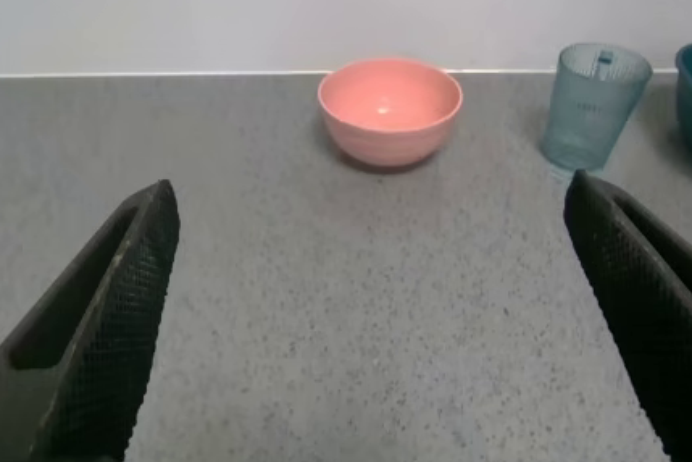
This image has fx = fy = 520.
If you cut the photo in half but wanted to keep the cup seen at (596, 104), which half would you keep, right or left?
right
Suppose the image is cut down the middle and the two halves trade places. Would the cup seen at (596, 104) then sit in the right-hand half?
no
